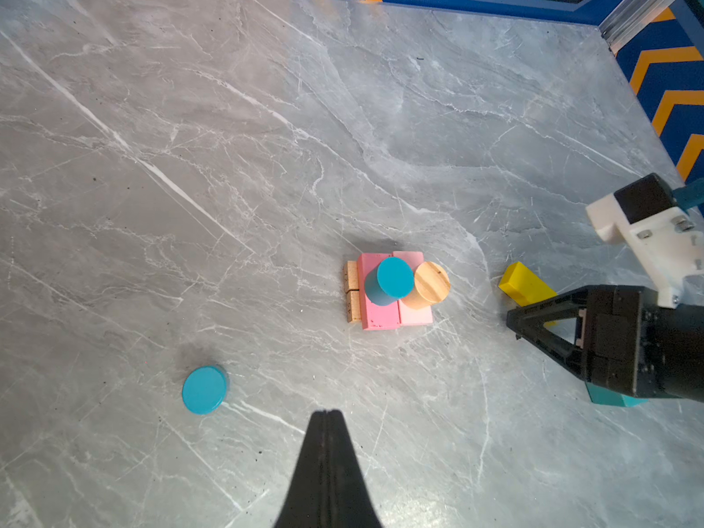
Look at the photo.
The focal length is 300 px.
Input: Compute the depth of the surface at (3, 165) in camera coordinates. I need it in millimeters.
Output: 222 millimeters
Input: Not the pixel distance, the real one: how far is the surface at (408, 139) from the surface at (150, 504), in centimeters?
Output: 38.6 centimeters
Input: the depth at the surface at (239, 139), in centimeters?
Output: 28.9 centimeters
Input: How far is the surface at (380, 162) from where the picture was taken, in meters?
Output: 0.330 meters
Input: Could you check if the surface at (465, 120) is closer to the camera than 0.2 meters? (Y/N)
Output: N
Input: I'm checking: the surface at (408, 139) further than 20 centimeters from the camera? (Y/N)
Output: Y
